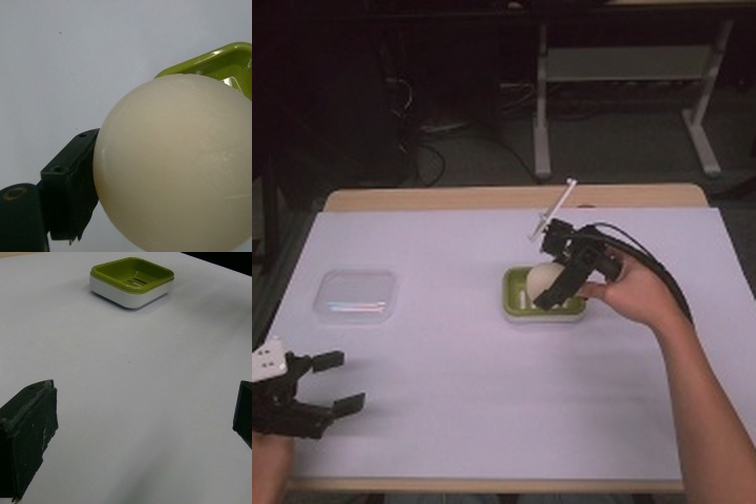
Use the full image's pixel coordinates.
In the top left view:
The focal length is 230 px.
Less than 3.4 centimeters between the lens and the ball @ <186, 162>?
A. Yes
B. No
B
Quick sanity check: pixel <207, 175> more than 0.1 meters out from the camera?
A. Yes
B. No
B
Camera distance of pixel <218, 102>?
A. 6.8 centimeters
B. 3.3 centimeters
A
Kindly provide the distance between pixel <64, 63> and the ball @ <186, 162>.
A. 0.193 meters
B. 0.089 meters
A
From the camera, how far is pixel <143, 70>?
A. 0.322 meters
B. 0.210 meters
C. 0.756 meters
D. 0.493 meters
B
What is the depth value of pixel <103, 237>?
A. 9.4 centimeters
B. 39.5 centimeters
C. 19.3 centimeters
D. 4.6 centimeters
C
